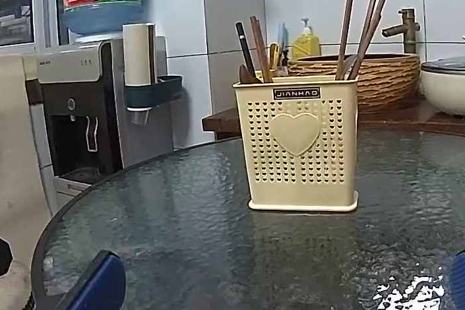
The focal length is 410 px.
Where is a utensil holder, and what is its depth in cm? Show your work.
Position in the image: (299, 123)
Edge pixels: (243, 144), (355, 144)
Size in pixels = 355 − 243 = 112 px
True size ≈ 13.2 cm
Distance = focal length × true size / size in pixels = 410 × 13.2 / 112 = 48.3 cm
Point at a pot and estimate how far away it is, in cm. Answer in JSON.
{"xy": [456, 85], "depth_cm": 89.1}
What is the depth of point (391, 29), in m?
1.217
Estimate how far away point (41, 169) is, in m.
1.157
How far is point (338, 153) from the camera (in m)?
0.463
